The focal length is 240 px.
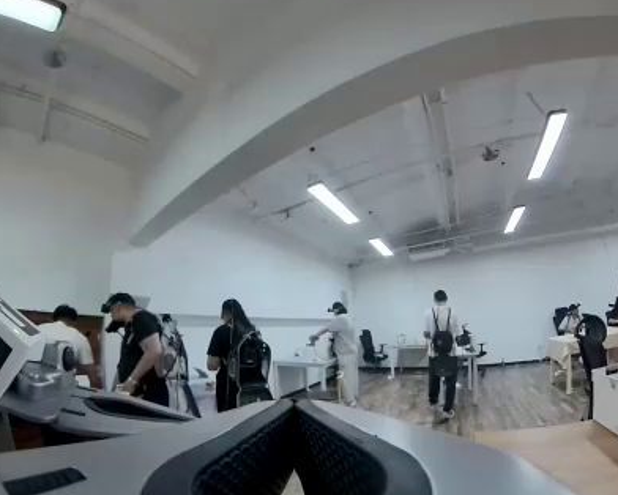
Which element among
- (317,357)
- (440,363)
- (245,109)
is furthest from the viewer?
(317,357)

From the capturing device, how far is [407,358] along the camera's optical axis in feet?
16.741

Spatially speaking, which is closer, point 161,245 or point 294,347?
point 161,245

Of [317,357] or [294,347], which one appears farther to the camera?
[294,347]

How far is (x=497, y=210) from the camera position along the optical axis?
4340 millimetres

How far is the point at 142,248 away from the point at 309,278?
10.451ft

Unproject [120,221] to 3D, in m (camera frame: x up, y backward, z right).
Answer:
(0.308, -1.960, -1.825)

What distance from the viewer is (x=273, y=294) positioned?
3.768 metres

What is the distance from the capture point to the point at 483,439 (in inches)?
24.85

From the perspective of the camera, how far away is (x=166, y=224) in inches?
64.55

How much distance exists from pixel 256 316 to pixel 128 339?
7.459ft

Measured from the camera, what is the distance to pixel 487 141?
2693 millimetres

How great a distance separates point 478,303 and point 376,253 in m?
2.692

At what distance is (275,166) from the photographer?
2994mm

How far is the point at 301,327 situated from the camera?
4.234 m

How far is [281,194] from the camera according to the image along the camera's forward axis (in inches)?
140.87

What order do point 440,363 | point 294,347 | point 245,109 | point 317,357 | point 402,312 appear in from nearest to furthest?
point 245,109
point 440,363
point 317,357
point 294,347
point 402,312

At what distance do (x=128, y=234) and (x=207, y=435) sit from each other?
2443 millimetres

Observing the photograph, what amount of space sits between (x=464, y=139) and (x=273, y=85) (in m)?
2.820

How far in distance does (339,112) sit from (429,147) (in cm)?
252.8

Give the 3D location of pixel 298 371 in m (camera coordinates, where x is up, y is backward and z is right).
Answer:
(-2.231, -3.935, -0.170)

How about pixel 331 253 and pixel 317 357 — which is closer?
pixel 317 357

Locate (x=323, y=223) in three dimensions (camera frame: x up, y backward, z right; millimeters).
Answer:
(463, -4512, 283)
